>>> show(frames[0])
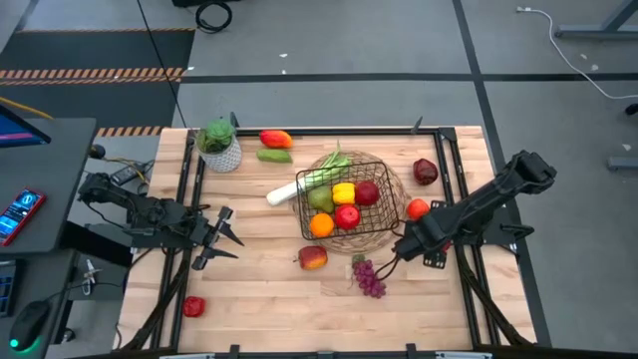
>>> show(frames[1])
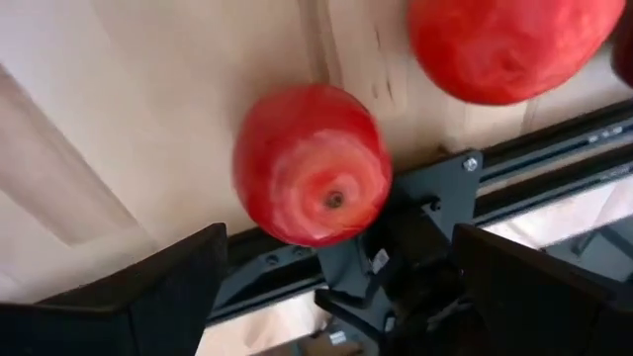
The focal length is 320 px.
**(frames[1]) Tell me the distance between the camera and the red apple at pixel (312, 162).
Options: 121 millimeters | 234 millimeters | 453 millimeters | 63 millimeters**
121 millimeters

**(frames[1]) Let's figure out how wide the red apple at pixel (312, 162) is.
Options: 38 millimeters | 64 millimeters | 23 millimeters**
64 millimeters

